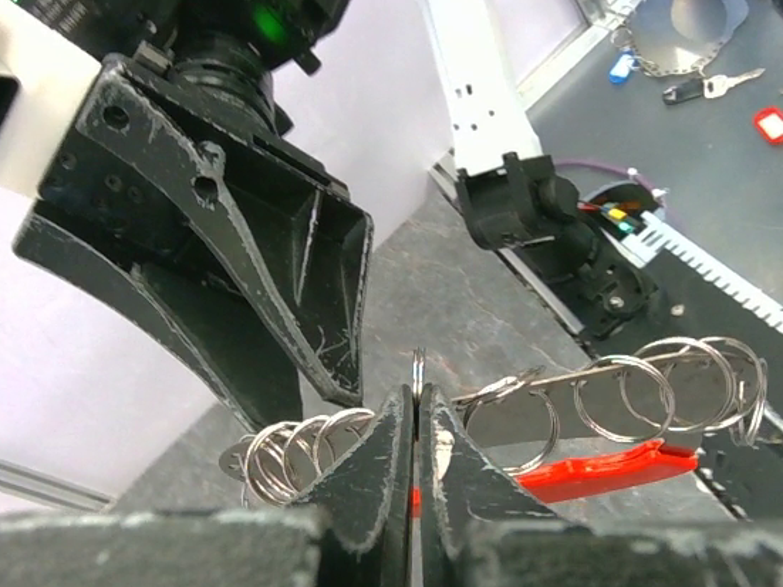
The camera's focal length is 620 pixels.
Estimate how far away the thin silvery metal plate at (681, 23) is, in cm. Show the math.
Real size ≈ 12.5 cm
Opposite edges: (631, 39), (745, 17)
Size in the image = sqrt((745 - 631)^2 + (39 - 17)^2) = 116 px
Depth = focal length * real size / size in the image = 620 * 12.5 / 116 = 66.8 cm
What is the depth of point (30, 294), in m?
0.750
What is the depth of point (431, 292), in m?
0.721
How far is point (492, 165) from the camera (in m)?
0.503
